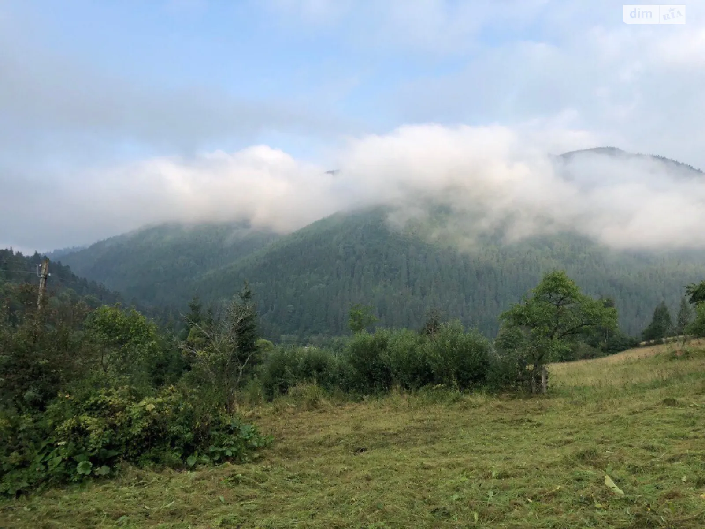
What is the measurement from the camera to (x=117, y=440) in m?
7.70

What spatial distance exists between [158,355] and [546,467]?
126ft

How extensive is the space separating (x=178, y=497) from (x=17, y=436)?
3790 millimetres

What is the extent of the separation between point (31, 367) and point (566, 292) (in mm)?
17010

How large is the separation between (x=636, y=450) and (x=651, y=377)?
1239 cm

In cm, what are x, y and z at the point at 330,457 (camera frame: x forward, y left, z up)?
(823, 46, -400)

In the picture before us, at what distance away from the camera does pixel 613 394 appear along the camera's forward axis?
13.4m

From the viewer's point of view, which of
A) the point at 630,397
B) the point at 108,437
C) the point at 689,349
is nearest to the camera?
the point at 108,437

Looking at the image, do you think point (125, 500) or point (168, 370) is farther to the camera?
point (168, 370)

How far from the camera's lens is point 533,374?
15117 mm

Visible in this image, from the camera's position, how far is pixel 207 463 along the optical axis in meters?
8.01

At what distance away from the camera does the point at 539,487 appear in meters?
5.51

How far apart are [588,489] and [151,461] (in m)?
7.53

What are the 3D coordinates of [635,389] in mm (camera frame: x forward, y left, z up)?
(14219, -10119, -4449)

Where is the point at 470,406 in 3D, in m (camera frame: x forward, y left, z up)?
(13.29, -3.94, -4.73)

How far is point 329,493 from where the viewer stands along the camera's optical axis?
6.14 metres

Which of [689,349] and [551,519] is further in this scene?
[689,349]

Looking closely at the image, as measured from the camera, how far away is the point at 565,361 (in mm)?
47219

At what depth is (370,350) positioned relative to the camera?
724 inches

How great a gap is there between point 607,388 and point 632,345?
62.2 meters

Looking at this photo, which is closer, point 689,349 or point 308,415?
point 308,415

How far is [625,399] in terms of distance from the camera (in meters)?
12.1

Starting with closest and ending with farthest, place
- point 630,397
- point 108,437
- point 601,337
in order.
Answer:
point 108,437, point 630,397, point 601,337
